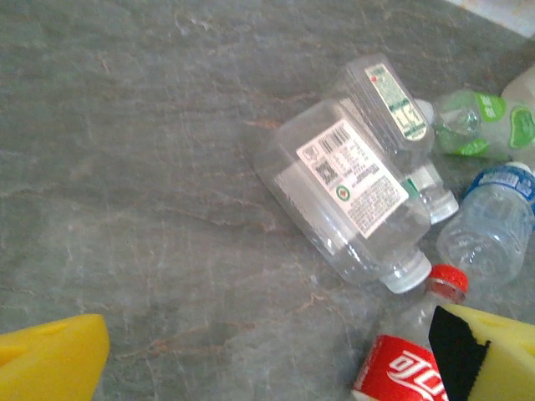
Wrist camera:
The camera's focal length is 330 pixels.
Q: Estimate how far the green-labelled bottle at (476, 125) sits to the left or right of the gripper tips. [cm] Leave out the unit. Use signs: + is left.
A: -20.8
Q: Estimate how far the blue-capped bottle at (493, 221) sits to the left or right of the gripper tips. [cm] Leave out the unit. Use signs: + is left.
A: -19.0
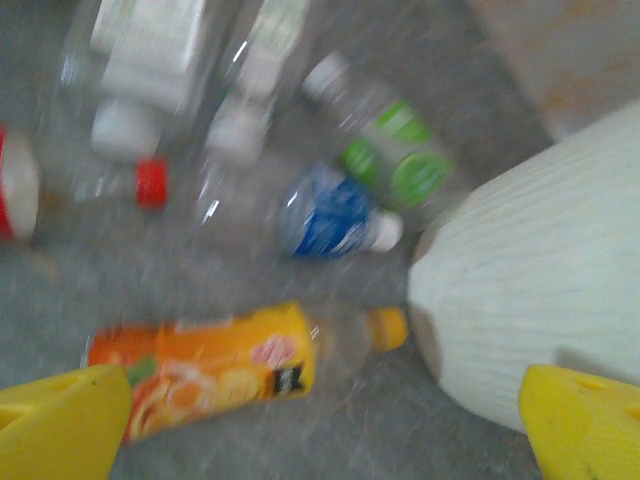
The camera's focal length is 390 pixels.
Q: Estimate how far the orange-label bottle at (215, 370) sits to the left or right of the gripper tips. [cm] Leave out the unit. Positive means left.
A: +6.2
